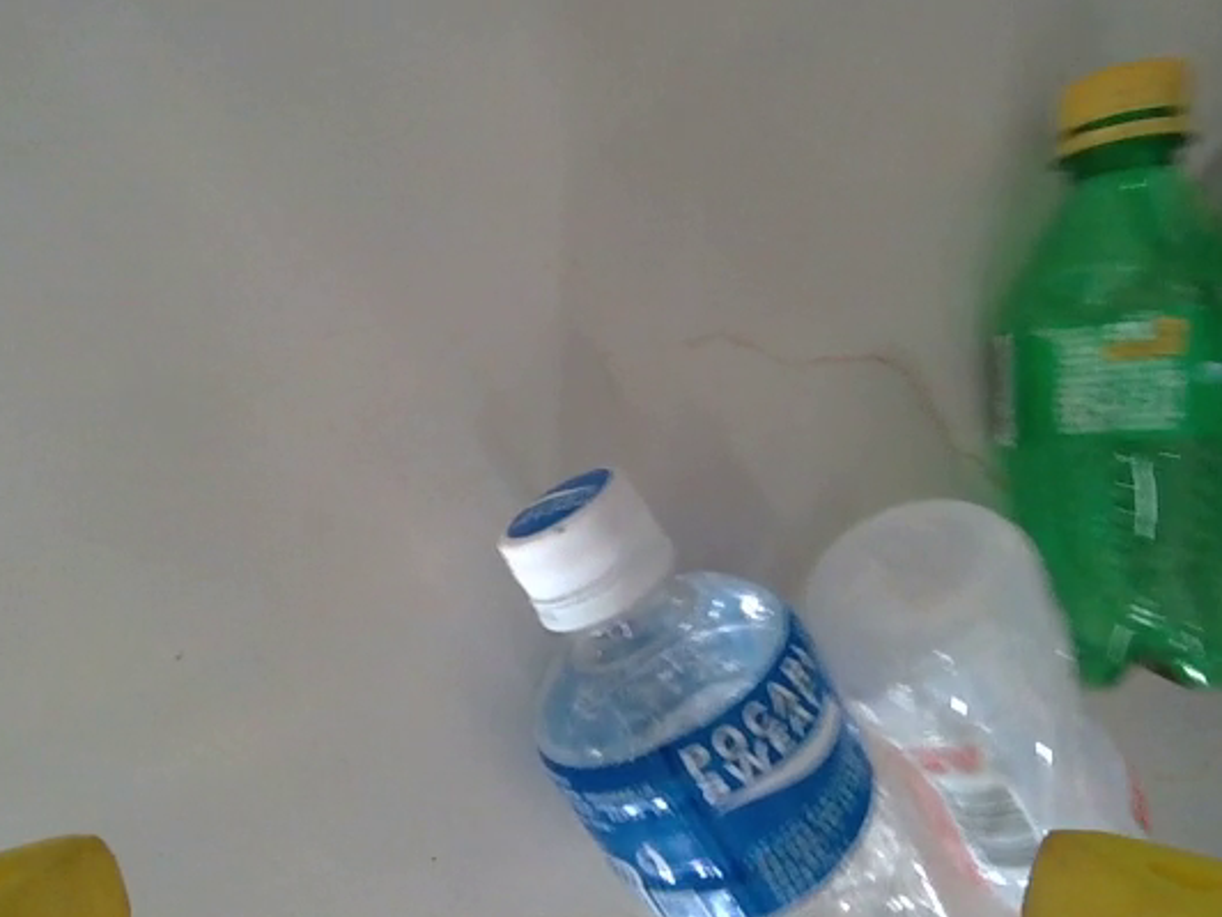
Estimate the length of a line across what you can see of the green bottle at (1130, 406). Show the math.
True span ~ 15.5 cm
Edges: (1125, 668), (1138, 64)
Apparent span = sqrt((1138 - 1125)**2 + (668 - 64)**2) = 604 px
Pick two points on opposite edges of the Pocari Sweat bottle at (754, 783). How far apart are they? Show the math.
True span ~ 5.6 cm
Edges: (610, 859), (854, 732)
Apparent span = sqrt((854 - 610)**2 + (859 - 732)**2) = 275 px
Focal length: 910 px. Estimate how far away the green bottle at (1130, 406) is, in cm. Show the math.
Depth = focal length * true span / apparent span = 910 * 15.5 / 604 = 23.4 cm
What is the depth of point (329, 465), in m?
0.193
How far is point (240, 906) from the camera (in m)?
0.195
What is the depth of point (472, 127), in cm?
19.7
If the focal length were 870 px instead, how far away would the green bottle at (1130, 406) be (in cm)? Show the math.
Depth = focal length * true span / apparent span = 870 * 15.5 / 604 = 22.3 cm
